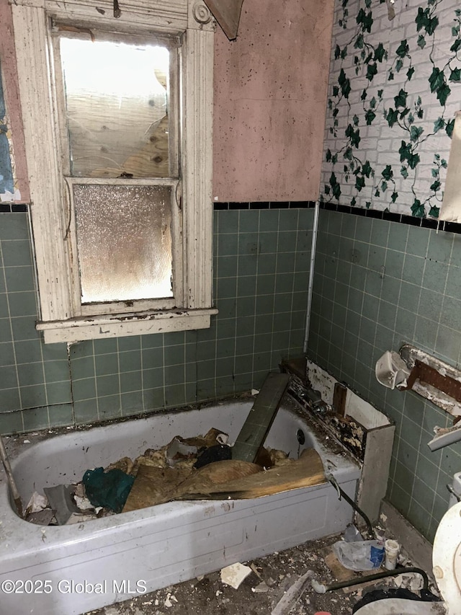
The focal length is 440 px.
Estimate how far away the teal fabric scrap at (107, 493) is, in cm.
255.1
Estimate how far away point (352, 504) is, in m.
2.305
